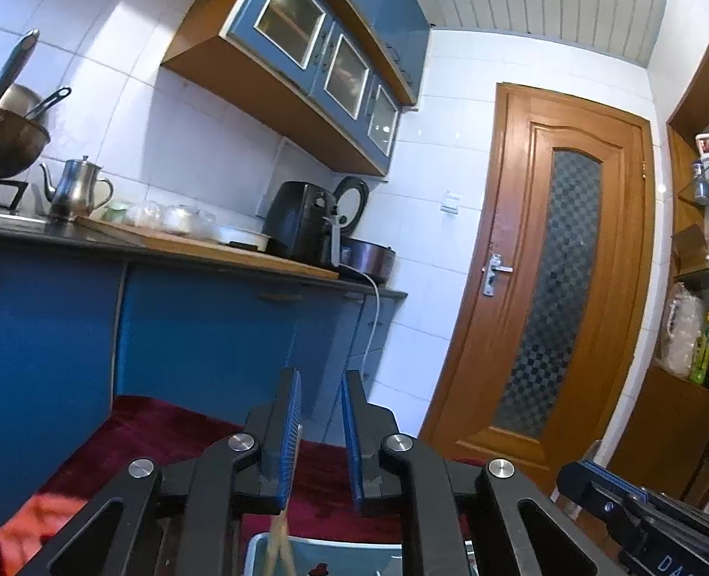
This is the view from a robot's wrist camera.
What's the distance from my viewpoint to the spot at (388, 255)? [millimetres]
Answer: approximately 1384mm
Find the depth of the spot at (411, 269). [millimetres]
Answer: approximately 1511mm
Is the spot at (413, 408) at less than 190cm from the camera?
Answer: yes
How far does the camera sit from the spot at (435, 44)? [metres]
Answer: approximately 1.489m
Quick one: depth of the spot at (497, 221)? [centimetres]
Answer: approximately 133.4cm
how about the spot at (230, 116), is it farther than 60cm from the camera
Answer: yes
